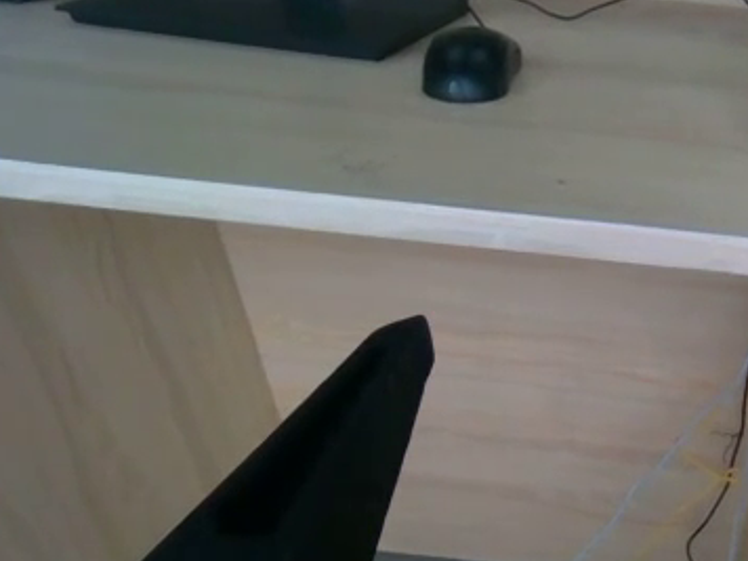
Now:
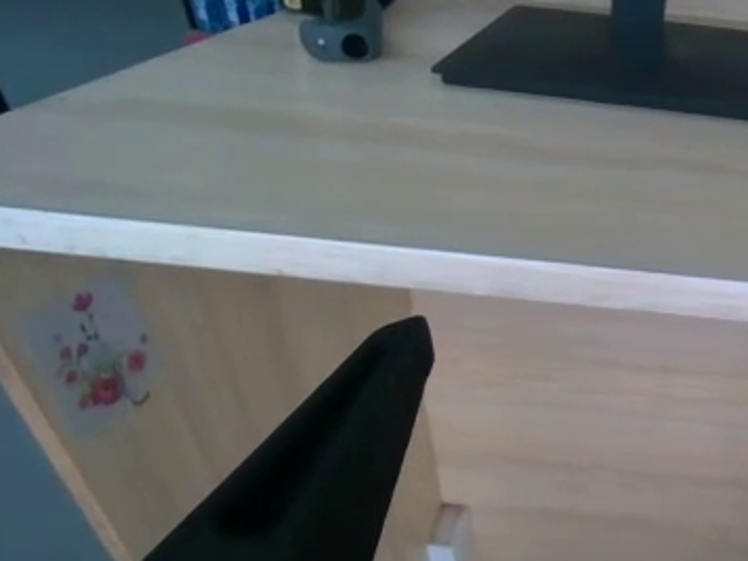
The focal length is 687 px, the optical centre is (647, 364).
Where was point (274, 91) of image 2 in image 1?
out of view
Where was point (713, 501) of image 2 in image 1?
[551, 463]
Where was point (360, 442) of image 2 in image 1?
on the gripper
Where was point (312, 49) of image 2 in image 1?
out of view
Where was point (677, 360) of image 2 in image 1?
[489, 319]
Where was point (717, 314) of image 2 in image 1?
[124, 202]
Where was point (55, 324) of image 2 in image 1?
out of view
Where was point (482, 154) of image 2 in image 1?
[35, 74]
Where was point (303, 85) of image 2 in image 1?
out of view
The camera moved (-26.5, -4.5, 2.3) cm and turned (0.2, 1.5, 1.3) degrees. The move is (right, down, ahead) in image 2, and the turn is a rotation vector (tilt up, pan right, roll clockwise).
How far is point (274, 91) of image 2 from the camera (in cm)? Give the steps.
Match in image 1: out of view, so can't triangulate
Estimated depth: about 38.5 cm
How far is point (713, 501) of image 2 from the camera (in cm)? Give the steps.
Match in image 1: (551, 463)
Lens distortion: small
Without the rotation = (551, 463) rotated by (-0.2, -1.5, -1.3) degrees = (535, 468)
Parallax in x = 535 - 713 = -178 px
Pixels from centre = 535 - 647 = -112 px
Depth = (focal length * move right - pixels from centre * move ahead) / parallax = (687 * (-26.5) - (-112) * 2.3) / (-178) = (-18205.5 - (-257.6)) / (-178) = -17947.9 / (-178) = 100.8 cm
